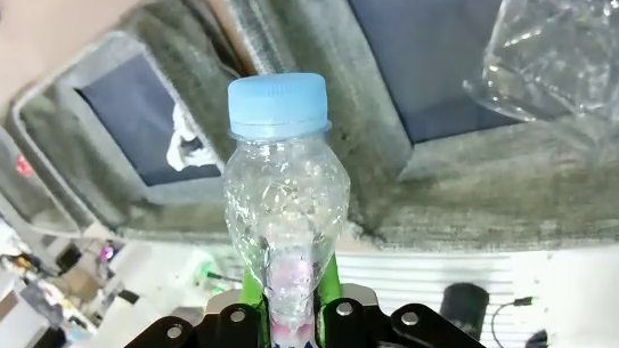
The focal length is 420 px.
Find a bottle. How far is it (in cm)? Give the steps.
Location: (285, 179)
Edge pixels: (229, 232), (345, 226)
Span in pixels = √((345 - 229)² + (232 - 226)²) = 116 px
Physical span ≈ 3.5 cm
Distance from the camera = focal length · physical span / span in pixels = 420 · 3.5 / 116 = 12.7 cm
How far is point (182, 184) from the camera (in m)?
0.495
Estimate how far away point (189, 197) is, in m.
0.503
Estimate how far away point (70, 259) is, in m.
2.097
